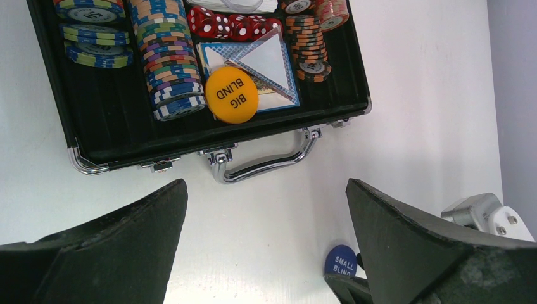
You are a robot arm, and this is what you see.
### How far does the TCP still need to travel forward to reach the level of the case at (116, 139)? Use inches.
2.1

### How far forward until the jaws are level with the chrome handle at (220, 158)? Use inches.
2.3

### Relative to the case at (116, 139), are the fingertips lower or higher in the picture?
lower

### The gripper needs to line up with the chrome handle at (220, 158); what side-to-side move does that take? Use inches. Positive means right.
-1.5

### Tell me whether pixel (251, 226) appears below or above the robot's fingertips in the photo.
below

